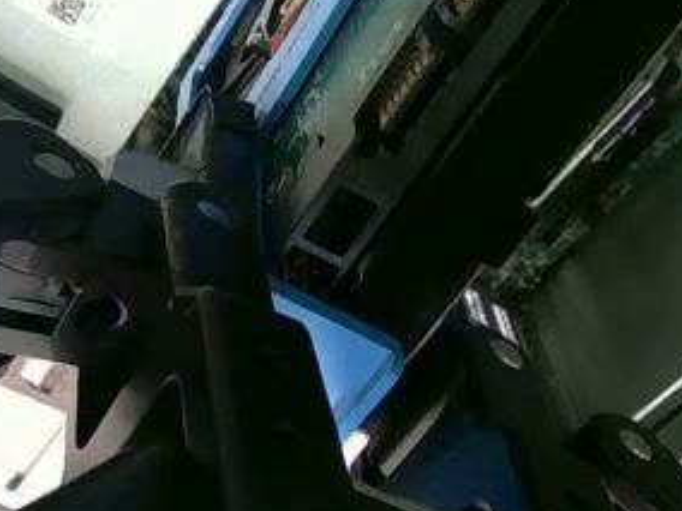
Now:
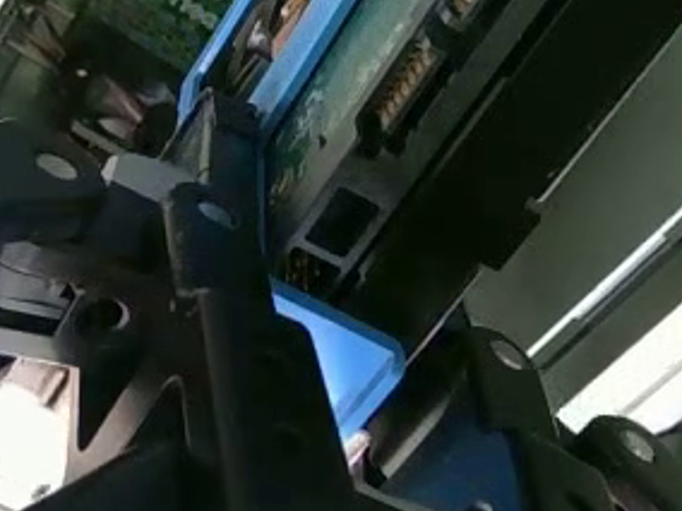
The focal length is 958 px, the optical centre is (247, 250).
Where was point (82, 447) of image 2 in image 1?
on the gripper
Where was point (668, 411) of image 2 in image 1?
out of view
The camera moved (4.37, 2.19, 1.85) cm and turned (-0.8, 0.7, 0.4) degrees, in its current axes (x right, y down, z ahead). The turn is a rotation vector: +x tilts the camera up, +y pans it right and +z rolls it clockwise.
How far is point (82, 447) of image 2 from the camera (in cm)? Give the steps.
Match in image 1: it moves with the camera, so can't triangulate
Estimated depth ≈ 10.3 cm
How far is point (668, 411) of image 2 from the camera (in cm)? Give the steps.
Match in image 1: out of view, so can't triangulate
Estimated depth ≈ 61.7 cm
